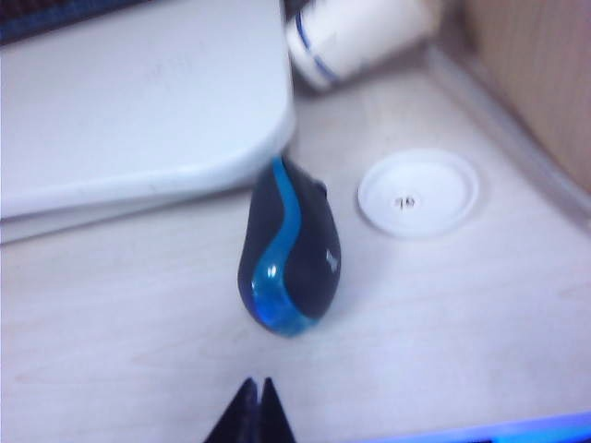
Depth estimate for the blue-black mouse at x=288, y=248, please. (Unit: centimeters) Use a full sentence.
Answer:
Seen from the camera, the blue-black mouse at x=288, y=248 lies at a depth of 18.3 centimeters.
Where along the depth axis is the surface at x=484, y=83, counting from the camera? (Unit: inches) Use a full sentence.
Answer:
The surface at x=484, y=83 sits 11.4 inches from the camera.
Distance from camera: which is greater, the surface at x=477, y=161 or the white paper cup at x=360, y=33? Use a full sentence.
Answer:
Between the surface at x=477, y=161 and the white paper cup at x=360, y=33, the more distant from the lens is the white paper cup at x=360, y=33.
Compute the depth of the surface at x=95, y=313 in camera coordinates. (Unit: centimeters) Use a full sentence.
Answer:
In this image, the depth of the surface at x=95, y=313 is roughly 25.6 centimeters.
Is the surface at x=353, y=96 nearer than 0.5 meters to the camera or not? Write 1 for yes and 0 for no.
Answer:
1
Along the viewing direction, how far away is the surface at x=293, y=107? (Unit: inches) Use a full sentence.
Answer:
The depth of the surface at x=293, y=107 is 9.9 inches.
